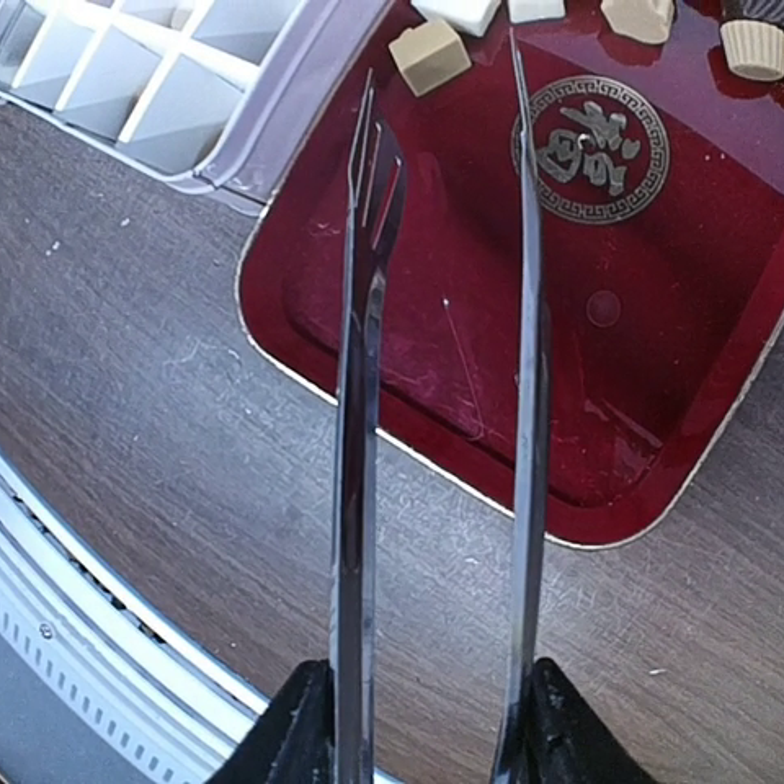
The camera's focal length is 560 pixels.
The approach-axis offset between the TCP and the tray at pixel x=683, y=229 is 11.2 cm.
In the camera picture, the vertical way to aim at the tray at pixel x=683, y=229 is up.
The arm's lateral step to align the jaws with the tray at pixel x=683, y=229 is 8.8 cm right.
